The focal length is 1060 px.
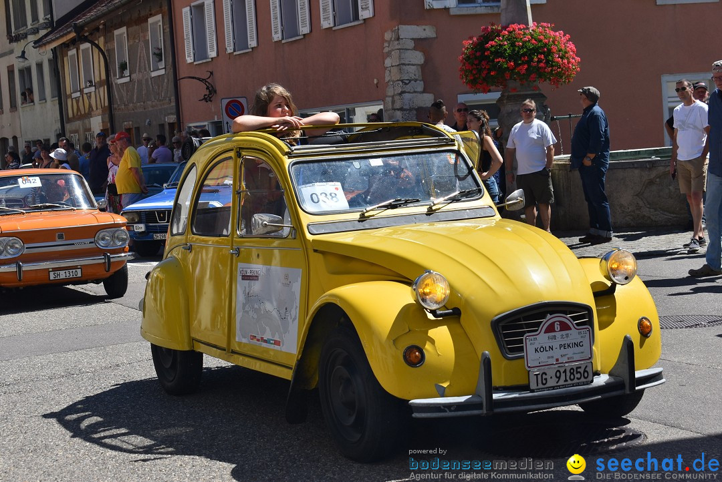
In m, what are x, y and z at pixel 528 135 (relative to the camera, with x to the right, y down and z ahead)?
(2.16, -1.36, 13.63)

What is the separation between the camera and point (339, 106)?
23594 millimetres

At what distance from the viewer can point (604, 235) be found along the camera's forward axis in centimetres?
1378

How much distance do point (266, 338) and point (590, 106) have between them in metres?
8.58

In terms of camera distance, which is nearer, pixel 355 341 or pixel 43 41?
pixel 355 341

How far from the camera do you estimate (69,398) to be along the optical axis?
295 inches

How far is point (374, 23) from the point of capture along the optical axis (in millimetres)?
21703

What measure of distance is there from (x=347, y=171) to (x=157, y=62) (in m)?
29.0

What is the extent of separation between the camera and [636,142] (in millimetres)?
22328

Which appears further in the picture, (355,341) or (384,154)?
(384,154)

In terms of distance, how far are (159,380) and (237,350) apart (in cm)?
140

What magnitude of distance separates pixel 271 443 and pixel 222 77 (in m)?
24.7

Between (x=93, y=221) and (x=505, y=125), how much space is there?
717 centimetres

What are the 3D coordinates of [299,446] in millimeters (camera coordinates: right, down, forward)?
(-328, 1106, 5664)

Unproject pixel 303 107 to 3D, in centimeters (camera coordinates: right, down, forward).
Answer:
(-136, -317, 2514)

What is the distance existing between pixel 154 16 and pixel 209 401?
28.6m

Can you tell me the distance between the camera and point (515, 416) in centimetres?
597

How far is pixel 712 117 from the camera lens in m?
10.6

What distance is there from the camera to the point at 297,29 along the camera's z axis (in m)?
25.5

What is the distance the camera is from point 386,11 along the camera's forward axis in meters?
21.1

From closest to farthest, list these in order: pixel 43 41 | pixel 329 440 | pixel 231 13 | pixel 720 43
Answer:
pixel 329 440 → pixel 720 43 → pixel 231 13 → pixel 43 41

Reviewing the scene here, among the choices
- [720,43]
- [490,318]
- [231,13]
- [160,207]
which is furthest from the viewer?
[231,13]
